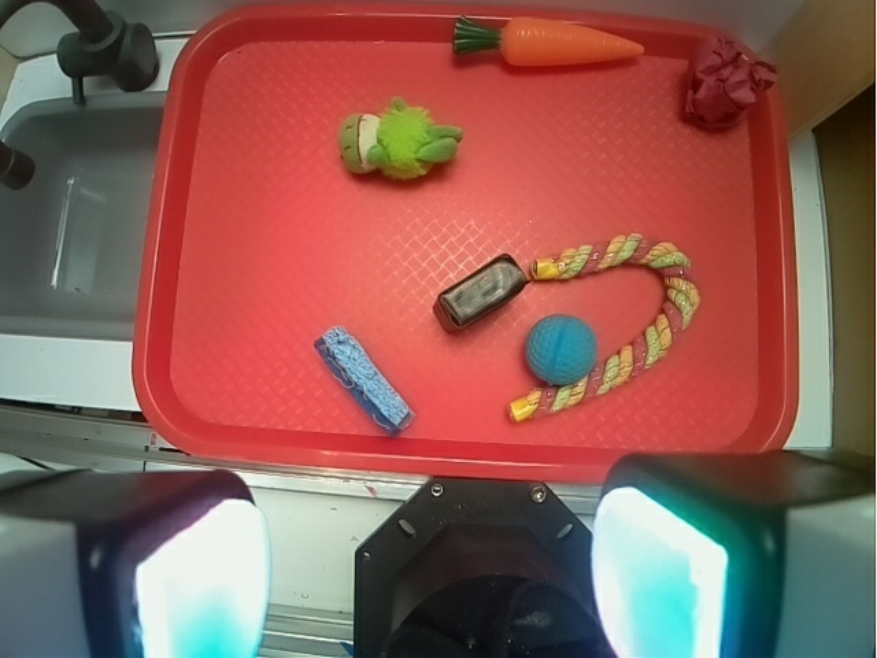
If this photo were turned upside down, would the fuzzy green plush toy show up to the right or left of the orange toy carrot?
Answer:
right
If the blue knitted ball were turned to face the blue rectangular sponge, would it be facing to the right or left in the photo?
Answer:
left
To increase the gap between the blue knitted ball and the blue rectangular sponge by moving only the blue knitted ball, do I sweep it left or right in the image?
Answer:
right
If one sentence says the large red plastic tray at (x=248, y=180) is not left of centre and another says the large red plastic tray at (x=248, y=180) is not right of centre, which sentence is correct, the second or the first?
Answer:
the second
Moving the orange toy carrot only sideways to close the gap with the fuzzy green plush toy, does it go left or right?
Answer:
left
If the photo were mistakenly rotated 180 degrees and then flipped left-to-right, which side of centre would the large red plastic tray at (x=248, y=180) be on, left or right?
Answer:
left
